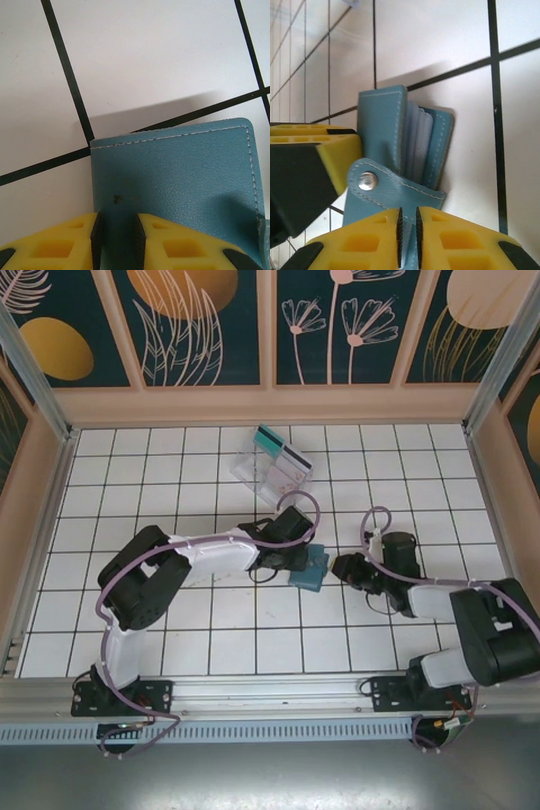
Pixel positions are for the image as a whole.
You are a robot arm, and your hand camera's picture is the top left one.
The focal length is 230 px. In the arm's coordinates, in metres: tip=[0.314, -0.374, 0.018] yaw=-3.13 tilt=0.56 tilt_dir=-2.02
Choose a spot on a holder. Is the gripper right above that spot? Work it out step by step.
Holder: at (180, 174)
Where the gripper would land: (119, 224)
Error right in the image: about 0.024 m
Error up in the image: about 0.021 m
Image right, in the arm's axes = (cos(yaw), sin(yaw)) = (cos(-3.13), sin(-3.13)) = (-1.000, -0.012)
Image up, in the arm's axes = (-sin(yaw), cos(yaw)) = (0.012, -1.000)
Move = error right * image right + error up * image up = 0.024 * (-1.000, -0.012) + 0.021 * (0.012, -1.000) = (-0.024, -0.021) m
Target = tip + move = (0.314, -0.374) + (-0.024, -0.021) = (0.290, -0.395) m
Length of the move = sqrt((-0.024)^2 + (-0.021)^2) = 0.032 m
Lined up (within 0.02 m)? 0.032 >= 0.02, so no
